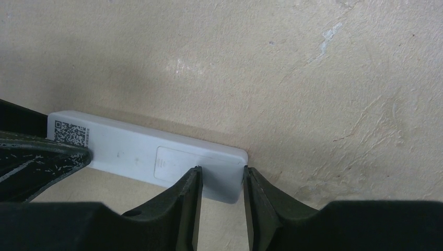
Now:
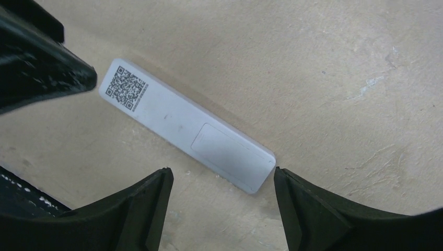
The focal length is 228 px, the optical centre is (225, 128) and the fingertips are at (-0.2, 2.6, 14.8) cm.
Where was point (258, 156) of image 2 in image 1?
[224, 161]
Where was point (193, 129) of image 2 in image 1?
[149, 158]
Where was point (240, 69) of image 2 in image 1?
[181, 71]
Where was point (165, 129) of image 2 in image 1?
[123, 167]
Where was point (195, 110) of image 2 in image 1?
[143, 136]
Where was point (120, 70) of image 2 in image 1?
[57, 124]
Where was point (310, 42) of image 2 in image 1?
[244, 15]
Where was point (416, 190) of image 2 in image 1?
[425, 139]
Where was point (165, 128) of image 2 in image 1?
[122, 167]
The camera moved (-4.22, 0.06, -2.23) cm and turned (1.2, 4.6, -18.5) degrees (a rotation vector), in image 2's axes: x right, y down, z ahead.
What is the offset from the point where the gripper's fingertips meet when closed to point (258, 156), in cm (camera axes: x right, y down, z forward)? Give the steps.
In image 1: (224, 161)
Lens distortion: small
With the camera's turn undone = (224, 161) rotated by (-1.2, -4.6, 18.5) degrees = (195, 161)
Disparity in x = 195 - 258 = -63 px
Pixels from centre = 195 - 225 = -30 px
Depth = (focal length * move right - pixels from centre * move ahead) / disparity = (228 * (-4.22) - (-30) * (-2.23)) / (-63) = (-962.16 - 66.9) / (-63) = -1029.06 / (-63) = 16.3 cm
Right of the camera = (x - centre x) * depth / focal length = (258 - 225) * 16.3 / 228 = 2.4 cm
Down from the camera = (y - centre y) * depth / focal length = (156 - 128) * 16.3 / 228 = 2.0 cm
Offset = (right, down, depth) - fingertips = (2.4, 2.0, 16.3) - (-0.2, 2.6, 14.8) = (2.6, -0.6, 1.5) cm
If I closed now, would that point be between the fingertips? maybe
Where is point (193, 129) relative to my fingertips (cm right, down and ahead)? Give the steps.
In image 1: (149, 158)
Lens distortion: small
With the camera's turn undone = (149, 158) rotated by (-1.2, -4.6, 18.5) degrees = (122, 134)
Disparity in x = 122 - 193 = -71 px
Pixels from centre = 122 - 225 = -103 px
Depth = (focal length * move right - pixels from centre * move ahead) / disparity = (228 * (-4.22) - (-103) * (-2.23)) / (-71) = (-962.16 - 229.69) / (-71) = -1191.85 / (-71) = 16.8 cm
Right of the camera = (x - centre x) * depth / focal length = (193 - 225) * 16.8 / 228 = -2.4 cm
Down from the camera = (y - centre y) * depth / focal length = (129 - 128) * 16.8 / 228 = 0.1 cm
Offset = (right, down, depth) - fingertips = (-2.4, 0.1, 16.8) - (-0.2, 2.6, 14.8) = (-2.2, -2.5, 2.0) cm
If I closed now, would that point be between the fingertips? no
